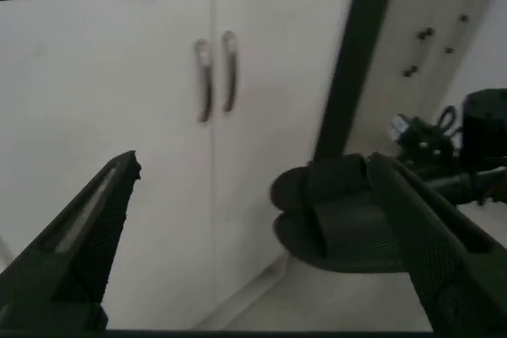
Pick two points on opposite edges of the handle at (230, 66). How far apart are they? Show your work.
Real size ≈ 6.8 cm
Opposite edges: (230, 31), (230, 111)
Apparent size = 111 - 31 = 80 px
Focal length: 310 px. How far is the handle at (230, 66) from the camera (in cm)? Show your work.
Distance from the camera = focal length * real size / apparent size = 310 * 6.8 / 80 = 26.4 cm
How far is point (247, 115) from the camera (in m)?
0.311
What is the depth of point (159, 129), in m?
0.245
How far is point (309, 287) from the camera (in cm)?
76.9
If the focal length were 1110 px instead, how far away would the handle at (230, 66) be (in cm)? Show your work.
Distance from the camera = focal length * real size / apparent size = 1110 * 6.8 / 80 = 94.3 cm
